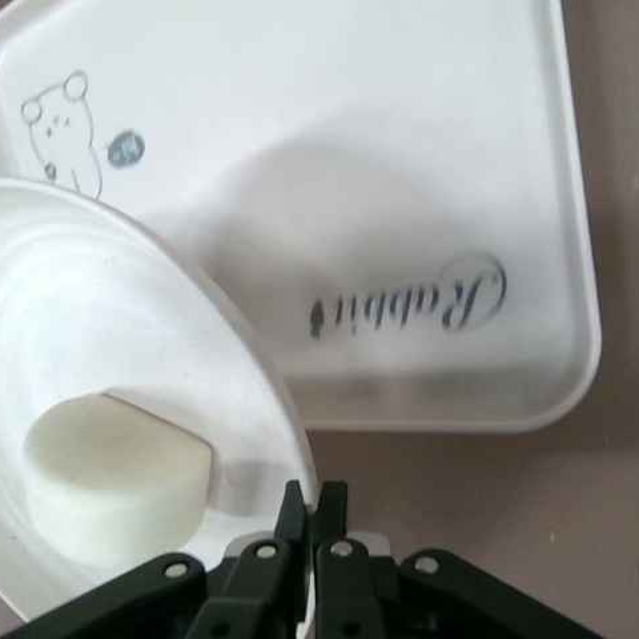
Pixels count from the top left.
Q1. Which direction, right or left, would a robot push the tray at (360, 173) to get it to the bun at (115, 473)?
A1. left

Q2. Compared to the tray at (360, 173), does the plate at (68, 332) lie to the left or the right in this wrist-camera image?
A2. left

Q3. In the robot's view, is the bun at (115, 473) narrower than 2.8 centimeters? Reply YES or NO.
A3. NO

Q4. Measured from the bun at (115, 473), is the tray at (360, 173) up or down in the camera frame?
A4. up

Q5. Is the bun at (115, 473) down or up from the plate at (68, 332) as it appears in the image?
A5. down

